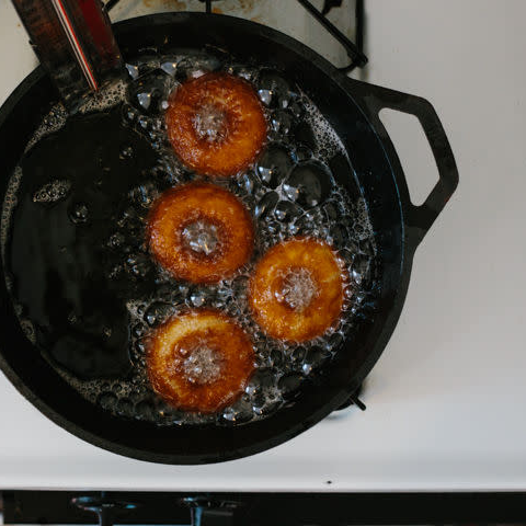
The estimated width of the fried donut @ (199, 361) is 74 mm.
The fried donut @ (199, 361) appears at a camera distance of 642 mm.
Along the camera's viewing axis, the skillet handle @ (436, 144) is 601 mm out.
